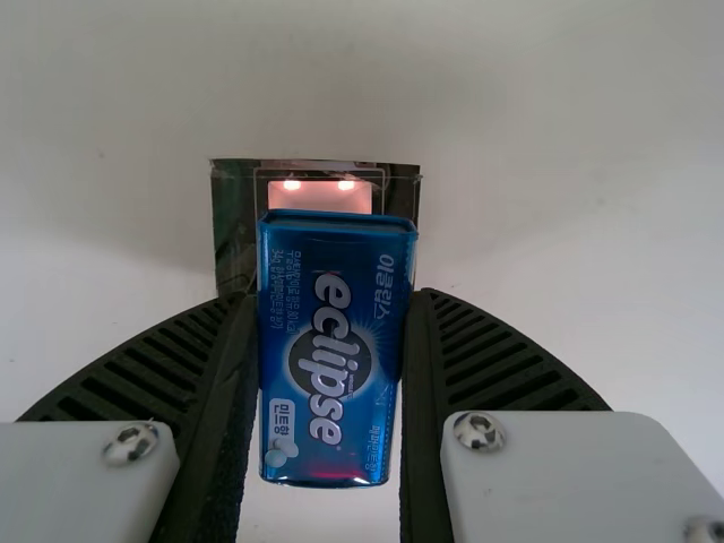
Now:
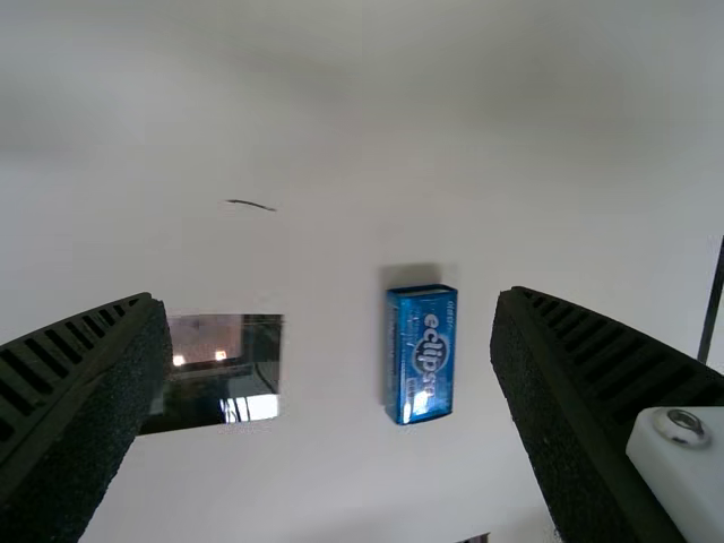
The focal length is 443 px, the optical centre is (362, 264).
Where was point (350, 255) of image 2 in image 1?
[530, 63]
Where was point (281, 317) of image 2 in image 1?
[417, 165]
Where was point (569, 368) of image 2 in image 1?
on the gripper
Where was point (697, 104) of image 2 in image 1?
out of view
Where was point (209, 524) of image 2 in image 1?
hidden
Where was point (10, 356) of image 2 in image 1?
on the gripper
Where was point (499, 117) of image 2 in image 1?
out of view
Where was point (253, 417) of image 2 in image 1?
hidden
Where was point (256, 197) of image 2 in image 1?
out of view
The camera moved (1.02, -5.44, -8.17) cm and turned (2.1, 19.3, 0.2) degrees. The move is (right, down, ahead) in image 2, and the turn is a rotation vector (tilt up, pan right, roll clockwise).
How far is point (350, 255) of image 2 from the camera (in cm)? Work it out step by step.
Match in image 1: (530, 63)
Lens distortion: small
Corrected for the turn = (530, 63) rotated by (-2.1, -19.3, -0.2) degrees = (371, 94)
Shift in y = 94 - 255 = -161 px
Pixels from centre = 94 - 264 = -170 px
Depth = (focal length * move down - pixels from centre * move ahead) / shift = (443 * (-5.44) - (-170) * (-8.17)) / (-161) = (-2409.92 - 1388.9) / (-161) = -3798.82 / (-161) = 23.6 cm
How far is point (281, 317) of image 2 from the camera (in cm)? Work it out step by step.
Match in image 1: (417, 165)
Lens distortion: small
Corrected for the turn = (417, 165) rotated by (-2.1, -19.3, -0.2) degrees = (266, 181)
Shift in y = 181 - 317 = -136 px
Pixels from centre = 181 - 264 = -83 px
Depth = (focal length * move down - pixels from centre * move ahead) / shift = (443 * (-5.44) - (-83) * (-8.17)) / (-136) = (-2409.92 - 678.11) / (-136) = -3088.03 / (-136) = 22.7 cm
